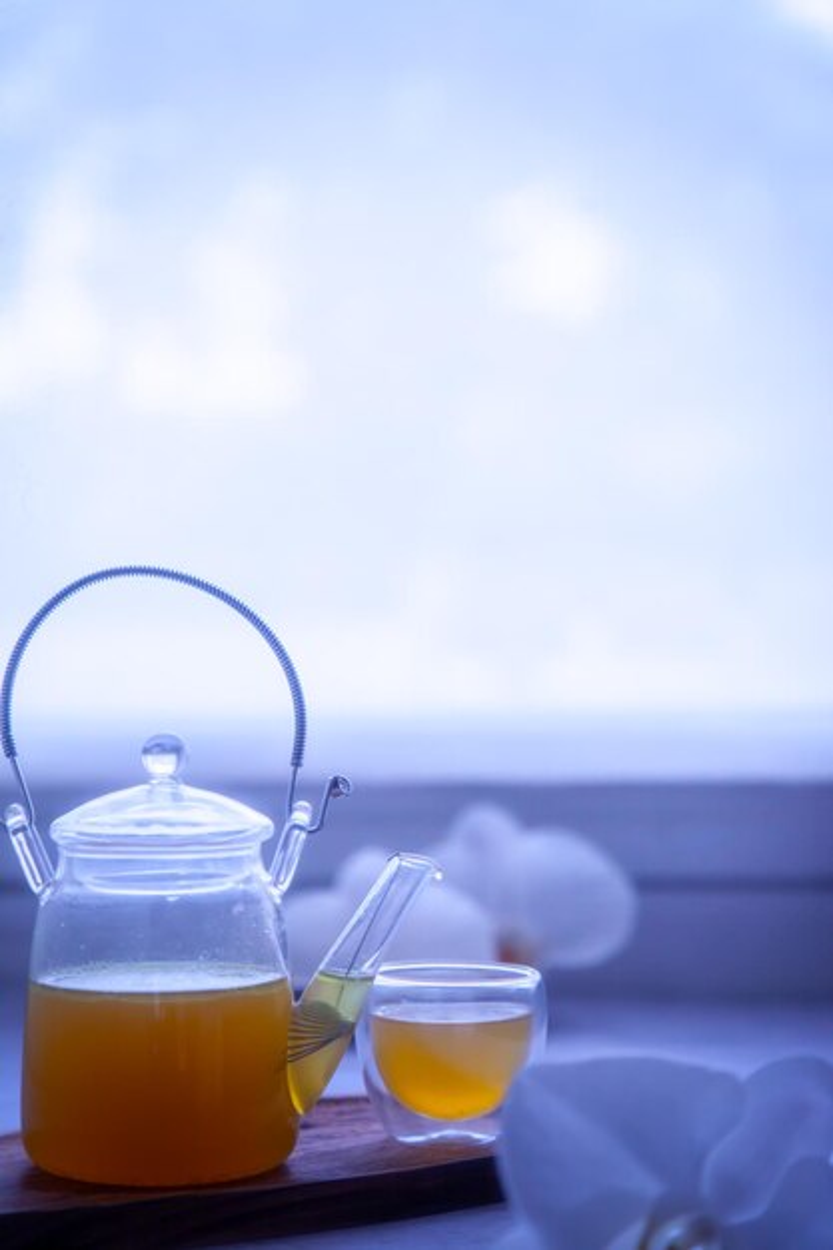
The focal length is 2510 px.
### length the teapot glass lid located at [162, 809] please
Answer in meters. A rough figure will do. Answer in a sentence.
I make the teapot glass lid located at [162, 809] about 0.08 m.

### What is the longest measurement of the glass spout located at [348, 979]? Answer in meters. A rough figure will do. Answer in a sentence.
It's 0.10 m long.

### How wide do my fingers need to spread to hold the yellow tea liquid located at [158, 1077]? Answer in meters. A rough figure will do. Answer in a sentence.
It measures about 0.09 m.

